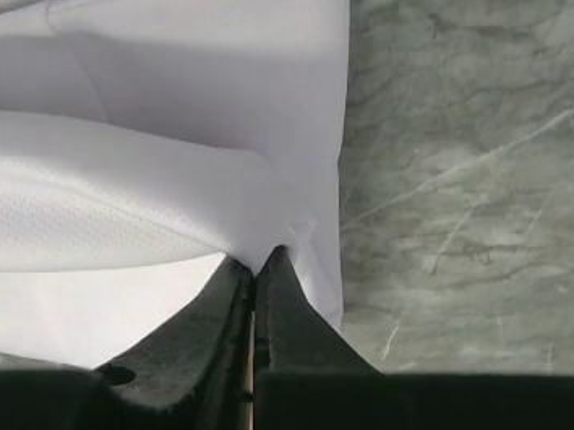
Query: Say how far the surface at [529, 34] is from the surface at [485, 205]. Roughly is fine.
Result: Roughly 3 inches in a straight line.
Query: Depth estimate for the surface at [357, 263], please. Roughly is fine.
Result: 10 inches from the camera.
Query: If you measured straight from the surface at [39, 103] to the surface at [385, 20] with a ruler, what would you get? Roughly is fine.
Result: About 4 inches apart.
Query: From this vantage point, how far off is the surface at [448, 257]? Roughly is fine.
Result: It's about 10 inches away.
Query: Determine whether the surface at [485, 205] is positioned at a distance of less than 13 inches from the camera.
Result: Yes
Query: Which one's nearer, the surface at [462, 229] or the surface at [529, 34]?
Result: The surface at [529, 34].
